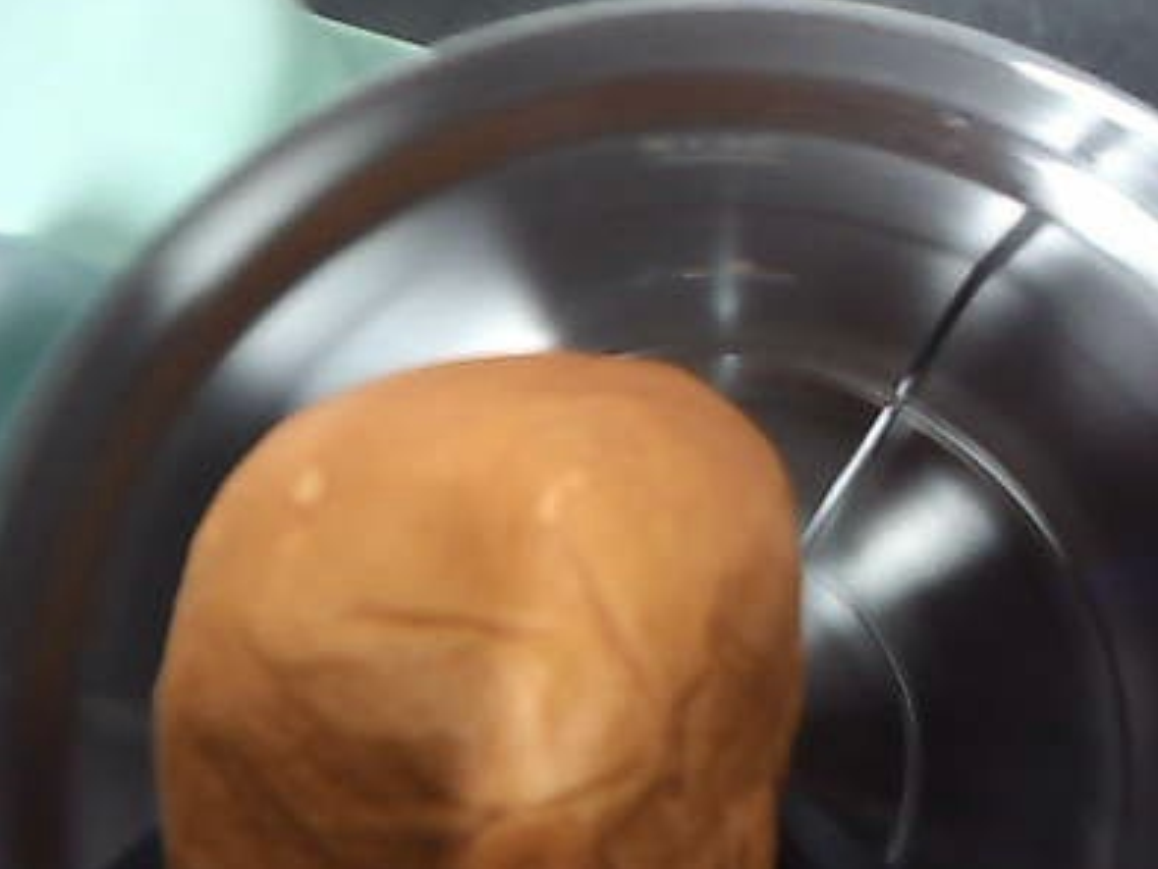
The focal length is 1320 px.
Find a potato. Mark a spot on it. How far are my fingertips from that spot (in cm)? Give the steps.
Where the fingertips would meet: at (494, 823), depth ≈ 12.3 cm
Potato: at (487, 805), depth ≈ 8.0 cm
Ahead = object depth − fingertip depth = 8.0 − 12.3 = -4.3 cm
Right of the fingertips ≈ -0.1 cm
Down from the fingertips ≈ -1.2 cm
Distance = √(ahead² + right² + down²) = √((-4.3)² + (-0.1)² + (-1.2)²) = 4.5 cm
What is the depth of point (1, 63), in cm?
20.6
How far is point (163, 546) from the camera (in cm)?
14.2
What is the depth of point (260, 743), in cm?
8.5
